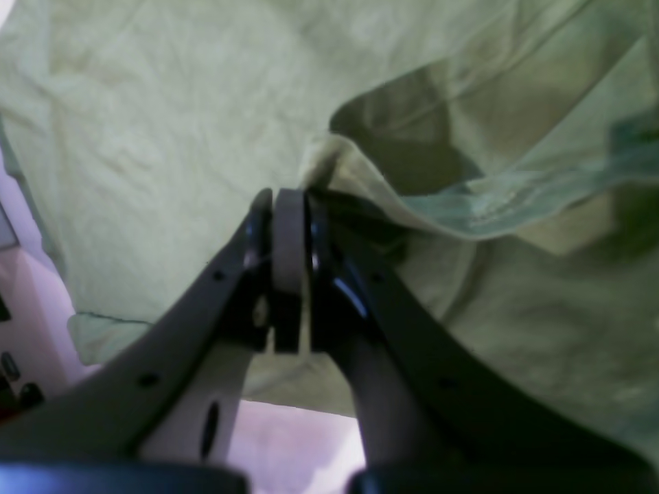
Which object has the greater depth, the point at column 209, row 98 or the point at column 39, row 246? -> the point at column 39, row 246
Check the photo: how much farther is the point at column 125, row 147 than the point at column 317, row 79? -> around 100 mm
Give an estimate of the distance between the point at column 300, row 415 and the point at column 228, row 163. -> around 180 mm
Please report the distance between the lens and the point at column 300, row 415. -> around 265 mm
